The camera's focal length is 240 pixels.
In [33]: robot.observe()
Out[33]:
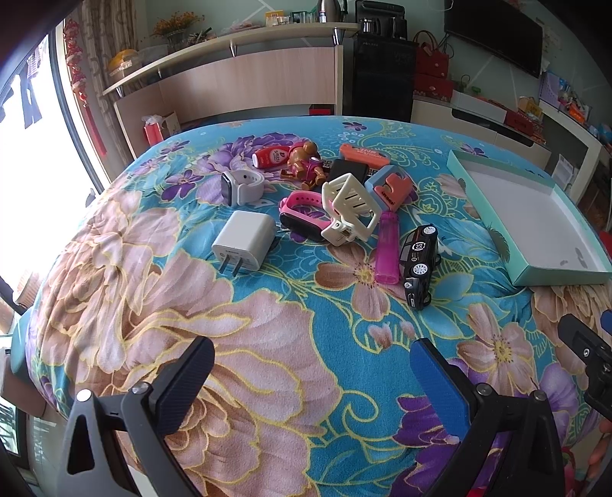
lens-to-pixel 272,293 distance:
7 in
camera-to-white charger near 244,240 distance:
7 in
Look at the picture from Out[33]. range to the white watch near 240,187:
9 in
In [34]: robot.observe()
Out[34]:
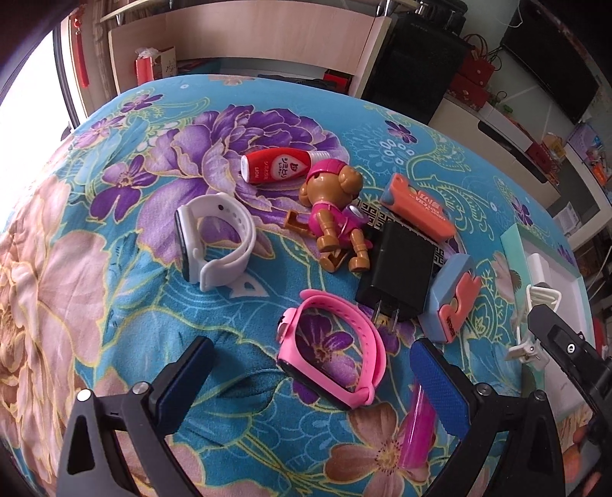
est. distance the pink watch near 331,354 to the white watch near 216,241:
4 in
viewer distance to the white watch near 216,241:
6 in
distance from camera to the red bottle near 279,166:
6 in
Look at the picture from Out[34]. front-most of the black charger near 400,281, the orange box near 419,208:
the black charger
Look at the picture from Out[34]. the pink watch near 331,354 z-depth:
5 in
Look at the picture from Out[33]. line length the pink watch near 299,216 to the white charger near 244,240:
2 in
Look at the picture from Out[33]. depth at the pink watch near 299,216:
8 in
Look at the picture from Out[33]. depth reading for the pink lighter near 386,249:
7 in
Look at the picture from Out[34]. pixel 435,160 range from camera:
9 in
